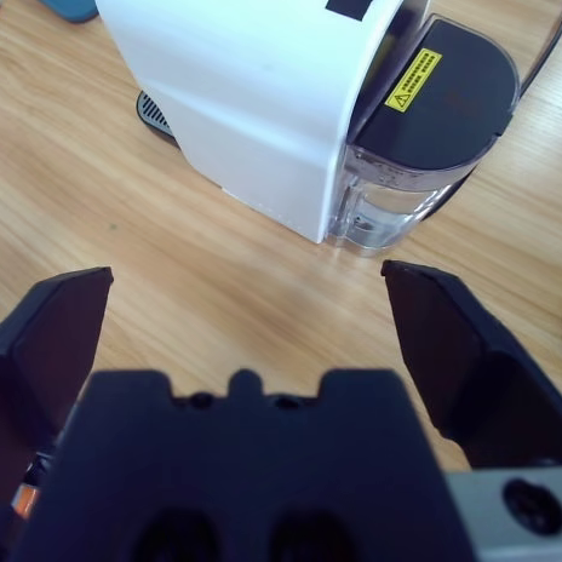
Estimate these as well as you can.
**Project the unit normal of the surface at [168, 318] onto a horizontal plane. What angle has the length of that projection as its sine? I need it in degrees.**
Approximately 0°

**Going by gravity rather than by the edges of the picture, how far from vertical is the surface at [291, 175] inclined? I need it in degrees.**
Approximately 0°

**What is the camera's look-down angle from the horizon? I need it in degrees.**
Approximately 76°

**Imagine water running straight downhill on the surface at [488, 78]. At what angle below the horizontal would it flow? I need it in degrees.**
Approximately 1°

